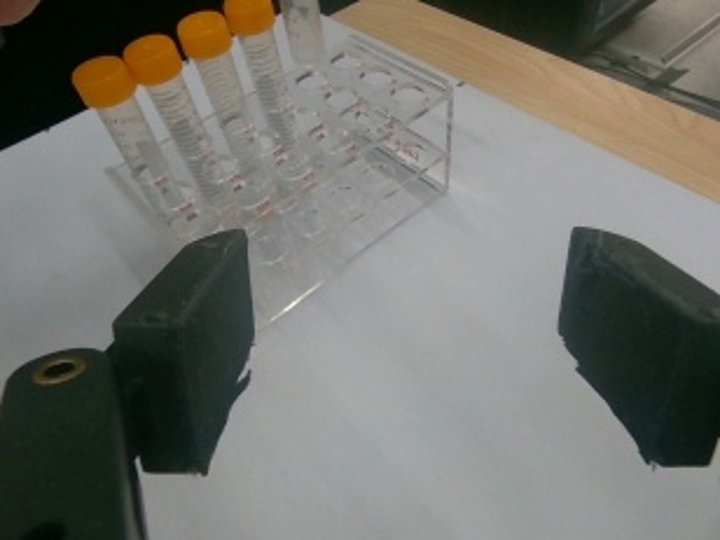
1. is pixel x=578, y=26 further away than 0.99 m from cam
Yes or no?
yes
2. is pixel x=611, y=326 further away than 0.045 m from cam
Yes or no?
yes
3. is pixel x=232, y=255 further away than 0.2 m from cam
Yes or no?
no
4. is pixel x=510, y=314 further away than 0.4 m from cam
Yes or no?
no
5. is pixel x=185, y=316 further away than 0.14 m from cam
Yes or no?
no
